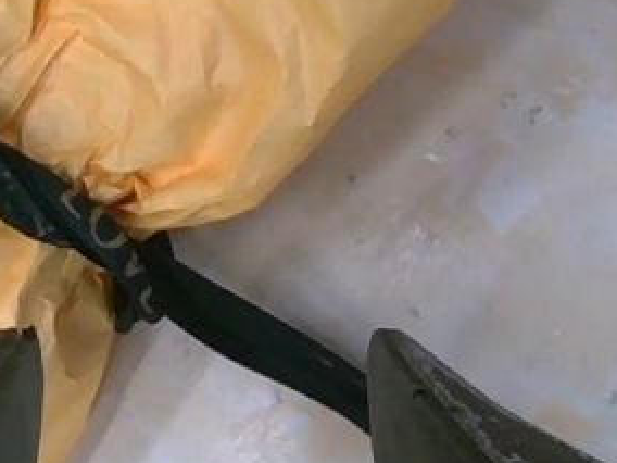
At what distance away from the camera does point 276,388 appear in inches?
9.25

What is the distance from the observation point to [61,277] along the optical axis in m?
0.205

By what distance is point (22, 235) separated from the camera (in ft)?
0.635

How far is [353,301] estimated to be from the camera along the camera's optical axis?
0.760ft

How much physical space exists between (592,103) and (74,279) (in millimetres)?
125

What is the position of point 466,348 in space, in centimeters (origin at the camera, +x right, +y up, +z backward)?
(3.6, -2.8, -22.6)

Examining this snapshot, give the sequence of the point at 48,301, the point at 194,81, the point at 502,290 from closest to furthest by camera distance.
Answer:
1. the point at 194,81
2. the point at 48,301
3. the point at 502,290

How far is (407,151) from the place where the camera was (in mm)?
230

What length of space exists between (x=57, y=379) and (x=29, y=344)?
7.4 cm

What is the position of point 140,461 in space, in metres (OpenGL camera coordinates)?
(-0.044, -0.060, -0.242)

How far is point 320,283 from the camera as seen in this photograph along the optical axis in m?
0.233

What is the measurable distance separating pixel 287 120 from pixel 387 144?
59mm

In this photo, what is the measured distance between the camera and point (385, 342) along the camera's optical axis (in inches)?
5.93

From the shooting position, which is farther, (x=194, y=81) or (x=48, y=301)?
(x=48, y=301)

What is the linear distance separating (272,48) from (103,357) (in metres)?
0.093

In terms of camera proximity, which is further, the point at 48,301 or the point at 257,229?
the point at 257,229

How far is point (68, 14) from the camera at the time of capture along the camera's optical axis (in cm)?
18.4

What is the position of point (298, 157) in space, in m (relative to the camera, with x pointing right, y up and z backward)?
(-0.002, 0.014, -0.181)

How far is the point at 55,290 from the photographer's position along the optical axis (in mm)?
204

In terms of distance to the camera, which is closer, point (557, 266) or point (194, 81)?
point (194, 81)

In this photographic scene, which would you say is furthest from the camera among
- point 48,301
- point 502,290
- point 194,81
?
point 502,290

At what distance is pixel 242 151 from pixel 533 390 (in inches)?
3.64
